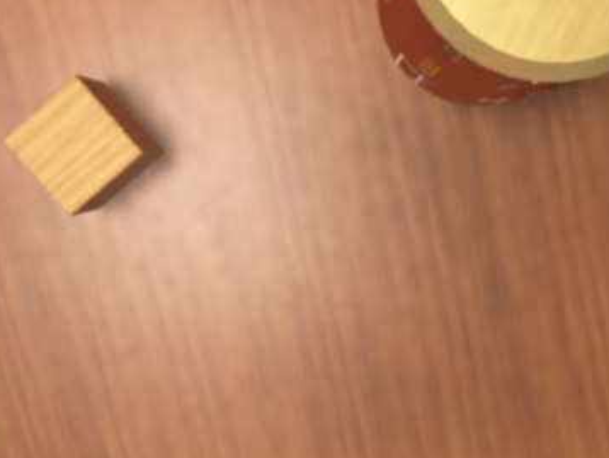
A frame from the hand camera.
The photo places the cube at (84, 145) at a depth of twenty-six centimetres.
The scene depth at the surface at (170, 220) is thirty centimetres.
The distance between the lens and the surface at (106, 343) is thirty centimetres.
The photo places the surface at (407, 385) at a depth of thirty centimetres.
The range from the camera to the surface at (249, 70) is twenty-nine centimetres.
The depth of the surface at (592, 92) is twenty-nine centimetres.
